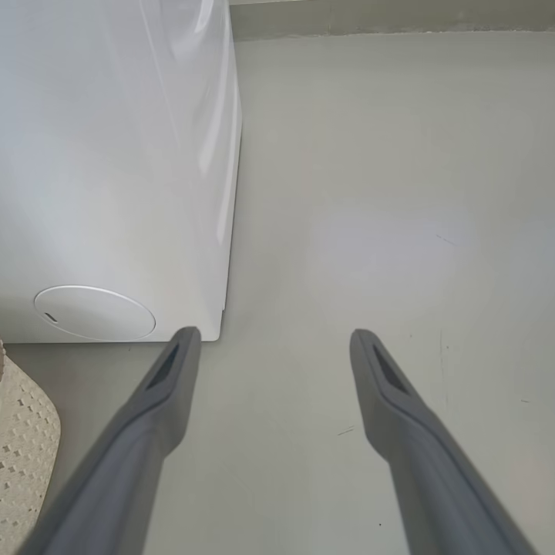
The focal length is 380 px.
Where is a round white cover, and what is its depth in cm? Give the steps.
Pixel: (94, 313)
Edge pixels: (33, 303), (155, 324)
Size in pixels = √((155 − 33)² + (324 − 303)²) = 124 px
Actual size ≈ 10.6 cm
Distance from the camera = focal length × actual size ÷ size in pixels = 380 × 10.6 ÷ 124 = 32.5 cm
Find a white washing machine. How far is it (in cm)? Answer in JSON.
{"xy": [39, 154], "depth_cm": 19.8}
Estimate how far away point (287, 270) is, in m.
0.448
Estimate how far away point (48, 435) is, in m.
0.326
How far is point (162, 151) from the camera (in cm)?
20.5
